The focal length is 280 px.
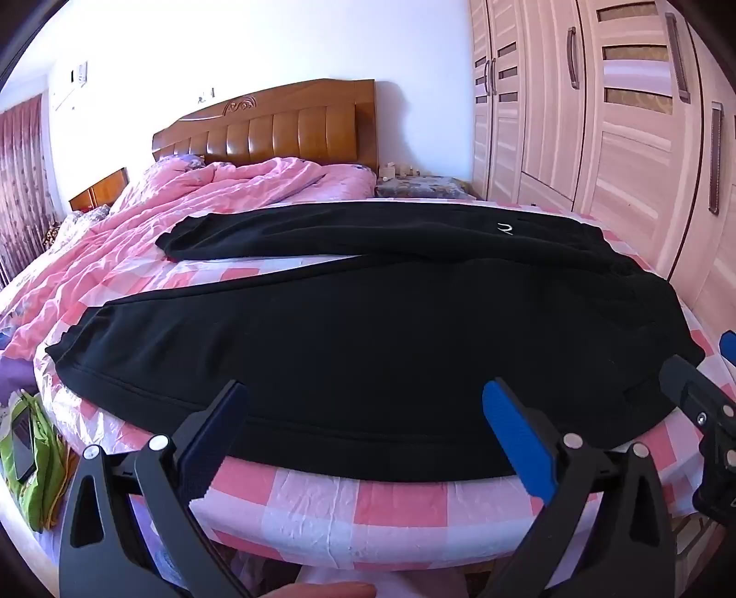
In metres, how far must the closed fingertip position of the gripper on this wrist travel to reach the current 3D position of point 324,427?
0.082

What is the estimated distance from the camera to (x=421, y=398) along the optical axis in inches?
7.86

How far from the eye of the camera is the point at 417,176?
65.69 inches

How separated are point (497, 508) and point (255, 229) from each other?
20.14 inches

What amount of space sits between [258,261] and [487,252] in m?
0.313

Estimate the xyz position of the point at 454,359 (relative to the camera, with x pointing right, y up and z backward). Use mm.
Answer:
(72, -46, -224)

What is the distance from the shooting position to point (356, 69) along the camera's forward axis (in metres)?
1.314

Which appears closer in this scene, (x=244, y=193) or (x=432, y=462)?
(x=432, y=462)

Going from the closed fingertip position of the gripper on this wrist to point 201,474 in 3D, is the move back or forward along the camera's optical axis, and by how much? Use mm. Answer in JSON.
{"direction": "back", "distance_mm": 67}

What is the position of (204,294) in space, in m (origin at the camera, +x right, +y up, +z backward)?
(-0.210, 0.012, -0.327)

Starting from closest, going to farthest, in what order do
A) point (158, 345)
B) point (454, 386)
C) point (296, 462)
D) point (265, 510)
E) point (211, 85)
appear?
point (265, 510)
point (296, 462)
point (454, 386)
point (158, 345)
point (211, 85)

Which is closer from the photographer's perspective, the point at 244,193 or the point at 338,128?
the point at 244,193

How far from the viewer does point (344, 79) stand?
4.467ft

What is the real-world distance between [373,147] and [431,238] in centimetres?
150.9

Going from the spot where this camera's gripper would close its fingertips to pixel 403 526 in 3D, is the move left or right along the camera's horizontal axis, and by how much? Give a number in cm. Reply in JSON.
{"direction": "right", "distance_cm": 2.2}

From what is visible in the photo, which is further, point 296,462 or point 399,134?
point 399,134

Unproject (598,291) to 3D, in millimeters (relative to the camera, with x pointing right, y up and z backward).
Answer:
(280, 14, -259)

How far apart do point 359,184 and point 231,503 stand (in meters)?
1.280

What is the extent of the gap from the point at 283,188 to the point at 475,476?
113.3 centimetres

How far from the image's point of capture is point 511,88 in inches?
32.57

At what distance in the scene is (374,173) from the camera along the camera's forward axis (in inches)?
63.10

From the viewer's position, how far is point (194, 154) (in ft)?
5.023

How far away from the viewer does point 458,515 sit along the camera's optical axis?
13.1 cm

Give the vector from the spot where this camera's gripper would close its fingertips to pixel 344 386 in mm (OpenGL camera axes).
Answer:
(-17, -29, -82)

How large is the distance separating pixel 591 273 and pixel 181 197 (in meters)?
1.476

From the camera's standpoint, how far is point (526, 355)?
0.709ft

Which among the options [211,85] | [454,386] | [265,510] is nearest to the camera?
[265,510]
